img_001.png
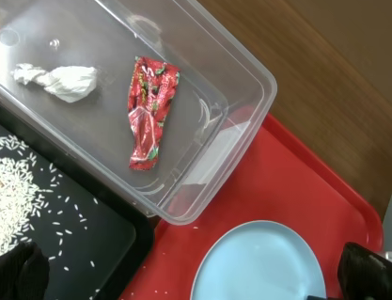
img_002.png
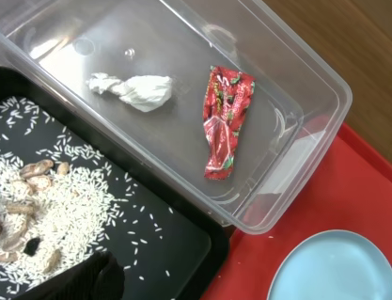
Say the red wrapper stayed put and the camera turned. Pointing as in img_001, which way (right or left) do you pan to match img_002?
Left
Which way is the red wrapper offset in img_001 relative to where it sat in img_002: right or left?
Left
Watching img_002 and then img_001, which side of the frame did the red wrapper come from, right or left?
Right
